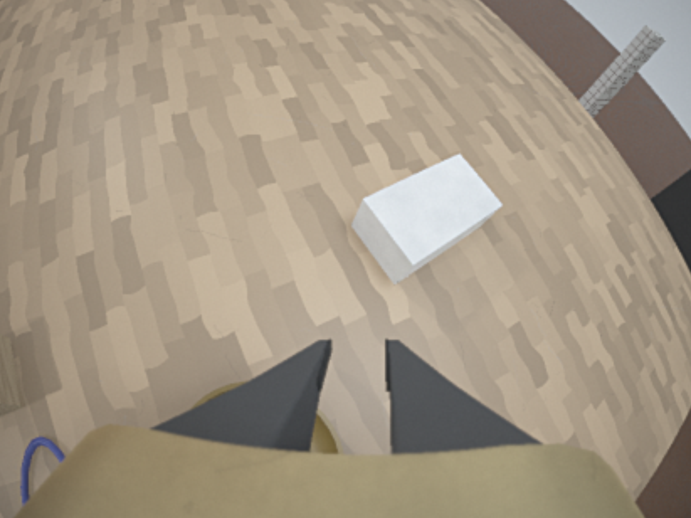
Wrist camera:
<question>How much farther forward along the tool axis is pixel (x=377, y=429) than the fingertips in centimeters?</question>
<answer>7.3 centimetres</answer>
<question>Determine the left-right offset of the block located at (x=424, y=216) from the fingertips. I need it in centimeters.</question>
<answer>Right: 3.7 centimetres</answer>
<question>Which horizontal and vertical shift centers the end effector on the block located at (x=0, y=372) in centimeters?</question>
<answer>Left: 23.8 centimetres, then down: 4.8 centimetres</answer>
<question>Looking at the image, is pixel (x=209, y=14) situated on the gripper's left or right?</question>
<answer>Left</answer>
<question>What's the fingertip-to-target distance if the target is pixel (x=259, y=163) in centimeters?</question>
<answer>20.8 centimetres</answer>
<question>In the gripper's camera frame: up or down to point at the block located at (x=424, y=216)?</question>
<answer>Up</answer>
